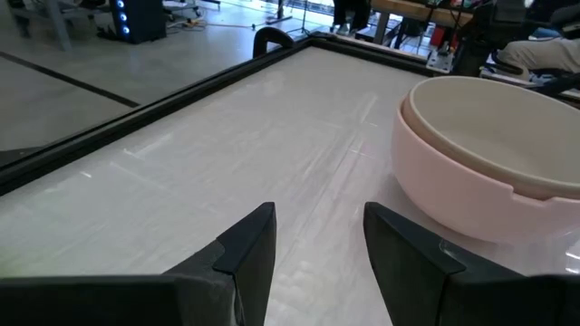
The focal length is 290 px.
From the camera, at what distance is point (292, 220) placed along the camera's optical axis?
270 mm

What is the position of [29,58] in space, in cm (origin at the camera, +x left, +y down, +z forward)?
(221.7, -91.5, 244.7)

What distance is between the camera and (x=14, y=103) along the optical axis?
6.170 ft

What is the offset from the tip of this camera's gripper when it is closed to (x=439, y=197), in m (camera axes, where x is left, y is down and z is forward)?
(-0.106, 0.005, 0.121)

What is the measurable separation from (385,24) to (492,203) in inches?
81.44

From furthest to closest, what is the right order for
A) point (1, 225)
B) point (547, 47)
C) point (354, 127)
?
point (547, 47) → point (354, 127) → point (1, 225)

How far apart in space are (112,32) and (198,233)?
11.844 feet

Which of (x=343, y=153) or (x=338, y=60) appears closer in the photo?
(x=343, y=153)

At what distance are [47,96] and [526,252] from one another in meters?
2.631

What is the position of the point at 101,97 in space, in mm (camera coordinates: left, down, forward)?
(1352, -493, 2060)

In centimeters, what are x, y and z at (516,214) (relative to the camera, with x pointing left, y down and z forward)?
(-15.3, 3.2, 19.9)

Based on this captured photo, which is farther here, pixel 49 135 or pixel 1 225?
pixel 49 135

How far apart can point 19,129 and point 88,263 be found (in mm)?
2047

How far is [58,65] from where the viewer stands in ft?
7.835

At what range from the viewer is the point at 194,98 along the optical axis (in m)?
0.432

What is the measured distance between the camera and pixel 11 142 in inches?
61.76

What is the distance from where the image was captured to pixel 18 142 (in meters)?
1.574

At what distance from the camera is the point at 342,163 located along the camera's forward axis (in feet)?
1.151

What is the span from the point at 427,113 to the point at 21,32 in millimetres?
4098

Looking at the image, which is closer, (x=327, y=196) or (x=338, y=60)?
(x=327, y=196)

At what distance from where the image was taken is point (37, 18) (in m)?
2.948

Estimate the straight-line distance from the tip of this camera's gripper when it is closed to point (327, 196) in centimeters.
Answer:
19.4

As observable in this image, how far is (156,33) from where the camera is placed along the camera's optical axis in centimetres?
316.8

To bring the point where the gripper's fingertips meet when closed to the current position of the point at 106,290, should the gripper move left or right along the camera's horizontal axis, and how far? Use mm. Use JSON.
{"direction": "left", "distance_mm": 33}

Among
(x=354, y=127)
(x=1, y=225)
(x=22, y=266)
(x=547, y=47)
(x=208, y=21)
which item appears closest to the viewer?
(x=22, y=266)

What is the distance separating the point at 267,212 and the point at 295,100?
1.302ft

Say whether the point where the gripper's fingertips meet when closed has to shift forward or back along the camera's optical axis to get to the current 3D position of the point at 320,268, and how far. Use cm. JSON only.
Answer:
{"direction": "forward", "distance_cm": 12.3}
